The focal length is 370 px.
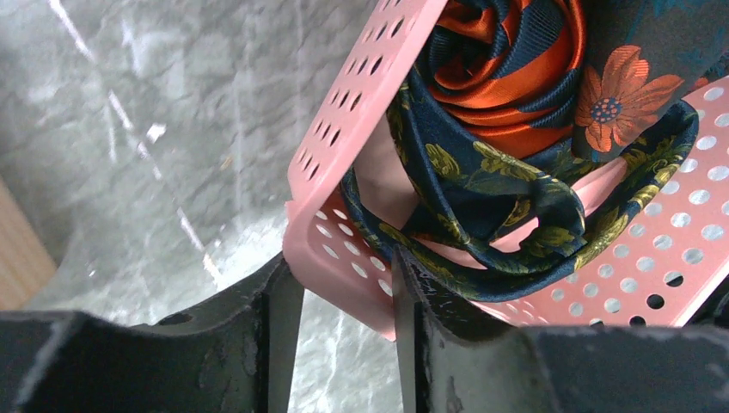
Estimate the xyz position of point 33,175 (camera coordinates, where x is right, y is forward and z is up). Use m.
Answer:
(-0.142, 0.158, 0.014)

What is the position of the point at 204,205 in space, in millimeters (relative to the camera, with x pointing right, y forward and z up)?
(-79, 183, 2)

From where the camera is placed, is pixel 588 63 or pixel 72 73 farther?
pixel 72 73

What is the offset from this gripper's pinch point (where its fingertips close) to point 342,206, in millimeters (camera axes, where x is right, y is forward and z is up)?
(-4, 22, 18)

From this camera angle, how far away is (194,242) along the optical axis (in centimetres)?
18.7

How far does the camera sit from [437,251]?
0.184 metres

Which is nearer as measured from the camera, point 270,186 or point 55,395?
point 55,395

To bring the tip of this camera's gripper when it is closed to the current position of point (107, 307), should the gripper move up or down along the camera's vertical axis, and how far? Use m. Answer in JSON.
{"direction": "down", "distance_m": 0.032}

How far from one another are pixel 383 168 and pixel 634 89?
10.9 cm

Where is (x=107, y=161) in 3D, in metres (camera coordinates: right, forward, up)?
(-0.115, 0.165, 0.021)

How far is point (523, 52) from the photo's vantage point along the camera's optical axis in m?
0.132

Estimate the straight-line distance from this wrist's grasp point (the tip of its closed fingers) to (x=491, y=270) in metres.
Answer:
0.070

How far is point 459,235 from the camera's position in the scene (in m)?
0.166

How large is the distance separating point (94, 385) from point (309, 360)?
0.688 ft

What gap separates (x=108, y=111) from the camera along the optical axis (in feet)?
0.522

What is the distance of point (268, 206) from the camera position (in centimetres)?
19.2

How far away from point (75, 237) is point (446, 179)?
0.173 metres

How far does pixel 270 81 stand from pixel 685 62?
16.0 centimetres

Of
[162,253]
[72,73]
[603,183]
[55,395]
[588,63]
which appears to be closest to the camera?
[55,395]

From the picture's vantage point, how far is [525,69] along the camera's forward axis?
0.136 meters

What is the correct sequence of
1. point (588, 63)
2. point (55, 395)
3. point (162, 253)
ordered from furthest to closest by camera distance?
point (162, 253), point (588, 63), point (55, 395)

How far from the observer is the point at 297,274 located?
0.116m

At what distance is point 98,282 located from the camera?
0.180 meters

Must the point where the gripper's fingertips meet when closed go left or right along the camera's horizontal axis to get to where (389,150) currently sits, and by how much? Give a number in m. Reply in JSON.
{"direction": "right", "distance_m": 0.020}

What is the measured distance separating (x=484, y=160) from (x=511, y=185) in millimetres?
19

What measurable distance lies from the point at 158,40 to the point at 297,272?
120 mm

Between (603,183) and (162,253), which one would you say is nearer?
(162,253)
